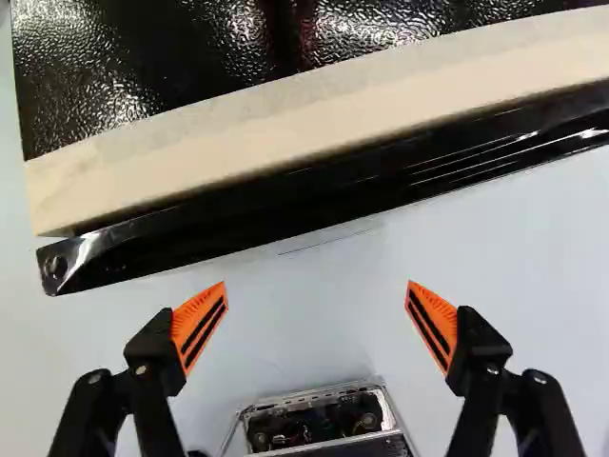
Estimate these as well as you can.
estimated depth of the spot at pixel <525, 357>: 88.9 centimetres
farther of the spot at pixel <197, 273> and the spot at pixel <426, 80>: The spot at pixel <197, 273>
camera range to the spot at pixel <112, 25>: 14.3 centimetres
